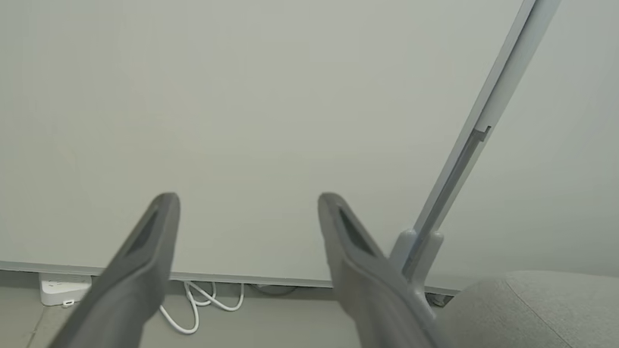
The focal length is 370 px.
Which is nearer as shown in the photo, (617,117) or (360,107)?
(360,107)

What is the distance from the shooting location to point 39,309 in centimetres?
63.4

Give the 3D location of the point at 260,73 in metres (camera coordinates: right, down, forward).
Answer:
(-0.081, -0.167, 0.613)

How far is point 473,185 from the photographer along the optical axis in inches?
34.52

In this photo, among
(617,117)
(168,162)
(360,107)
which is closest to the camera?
(168,162)

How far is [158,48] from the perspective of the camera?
0.546m

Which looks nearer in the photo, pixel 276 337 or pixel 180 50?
pixel 180 50

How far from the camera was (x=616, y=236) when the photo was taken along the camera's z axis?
113.2cm

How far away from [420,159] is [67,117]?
25.93 inches

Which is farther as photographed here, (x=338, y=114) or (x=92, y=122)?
(x=338, y=114)

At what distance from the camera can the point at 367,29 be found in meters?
0.639

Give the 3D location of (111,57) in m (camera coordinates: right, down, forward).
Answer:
(-0.297, -0.178, 0.529)

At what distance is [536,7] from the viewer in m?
0.721

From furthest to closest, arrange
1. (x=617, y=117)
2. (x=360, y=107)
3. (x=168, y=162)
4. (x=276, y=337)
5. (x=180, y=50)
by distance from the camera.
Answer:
(x=617, y=117) > (x=276, y=337) > (x=360, y=107) > (x=168, y=162) > (x=180, y=50)

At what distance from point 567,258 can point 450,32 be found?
2.613 feet

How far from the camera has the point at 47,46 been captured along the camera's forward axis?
0.495m

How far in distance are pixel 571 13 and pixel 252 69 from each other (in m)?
0.611

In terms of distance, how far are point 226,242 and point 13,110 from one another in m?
0.436

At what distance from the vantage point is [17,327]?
58.7 centimetres

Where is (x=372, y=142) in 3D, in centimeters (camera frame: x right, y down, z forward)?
(11.9, -6.1, 74.1)

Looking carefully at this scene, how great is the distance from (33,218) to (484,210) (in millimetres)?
949

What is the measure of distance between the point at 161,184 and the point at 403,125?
47.0cm

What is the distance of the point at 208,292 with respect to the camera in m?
0.822
